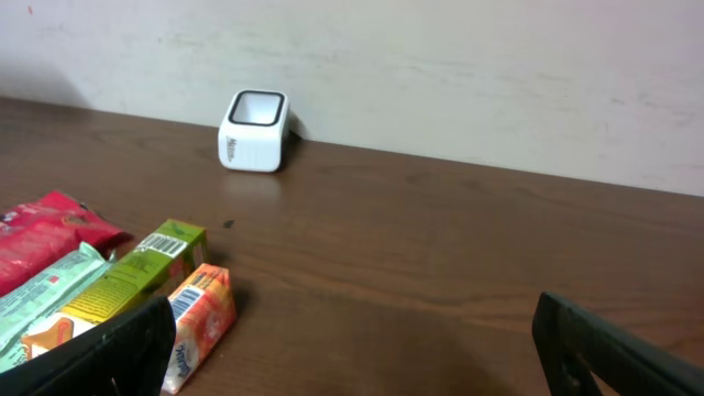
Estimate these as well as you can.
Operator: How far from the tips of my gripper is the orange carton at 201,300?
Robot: ~17.9cm.
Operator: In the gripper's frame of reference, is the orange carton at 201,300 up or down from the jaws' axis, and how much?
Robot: 9.2cm down.
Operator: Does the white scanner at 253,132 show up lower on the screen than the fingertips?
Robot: No.
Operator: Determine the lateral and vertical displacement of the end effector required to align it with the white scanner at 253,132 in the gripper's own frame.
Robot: 13.2cm left and 5.1cm down.
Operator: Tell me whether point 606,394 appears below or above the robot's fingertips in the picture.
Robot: Below.
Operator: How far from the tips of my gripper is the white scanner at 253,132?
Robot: ~42.9cm.
